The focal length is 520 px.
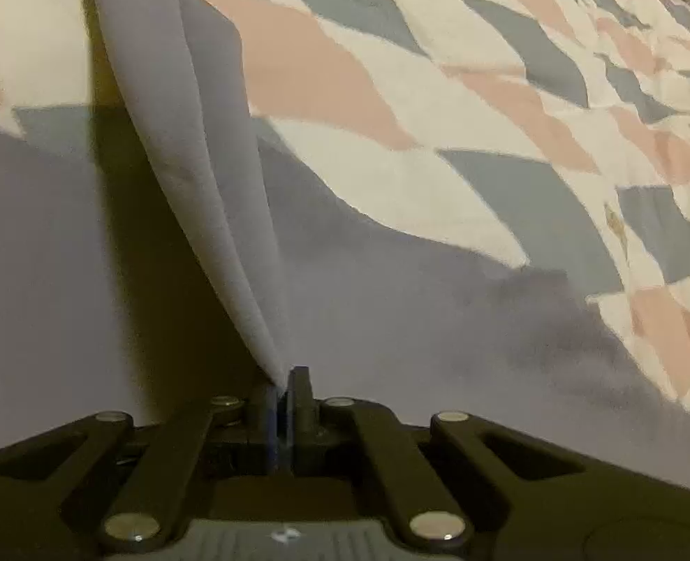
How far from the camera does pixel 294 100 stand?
0.300 meters

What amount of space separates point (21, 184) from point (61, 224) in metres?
0.027

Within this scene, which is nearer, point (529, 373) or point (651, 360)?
point (529, 373)

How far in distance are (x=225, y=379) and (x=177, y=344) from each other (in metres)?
0.025

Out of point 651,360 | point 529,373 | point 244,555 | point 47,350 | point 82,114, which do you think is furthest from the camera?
point 651,360

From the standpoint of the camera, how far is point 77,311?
0.190 m

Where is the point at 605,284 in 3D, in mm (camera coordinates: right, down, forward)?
(228, 6, 417)

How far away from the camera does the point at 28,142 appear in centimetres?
19.9

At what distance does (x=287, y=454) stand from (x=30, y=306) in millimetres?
139

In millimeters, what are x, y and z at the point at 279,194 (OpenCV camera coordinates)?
(-33, -44, 263)

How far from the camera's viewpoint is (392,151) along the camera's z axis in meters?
0.337

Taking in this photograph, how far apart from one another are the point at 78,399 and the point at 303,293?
0.117 metres

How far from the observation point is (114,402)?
18.7 centimetres

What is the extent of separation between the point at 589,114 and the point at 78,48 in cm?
54.2

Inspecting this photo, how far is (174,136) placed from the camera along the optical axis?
0.640 ft

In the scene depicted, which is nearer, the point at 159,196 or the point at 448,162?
the point at 159,196

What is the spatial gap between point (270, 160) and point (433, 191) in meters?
0.121

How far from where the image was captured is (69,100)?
0.732ft

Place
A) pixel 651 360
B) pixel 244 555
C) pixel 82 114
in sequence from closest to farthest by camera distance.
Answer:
pixel 244 555
pixel 82 114
pixel 651 360

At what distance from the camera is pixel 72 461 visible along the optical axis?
73 millimetres

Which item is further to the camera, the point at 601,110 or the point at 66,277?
the point at 601,110

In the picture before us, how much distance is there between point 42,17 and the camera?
23.0cm

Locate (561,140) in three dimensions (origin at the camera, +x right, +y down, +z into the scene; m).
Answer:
(0.220, -0.136, 0.480)
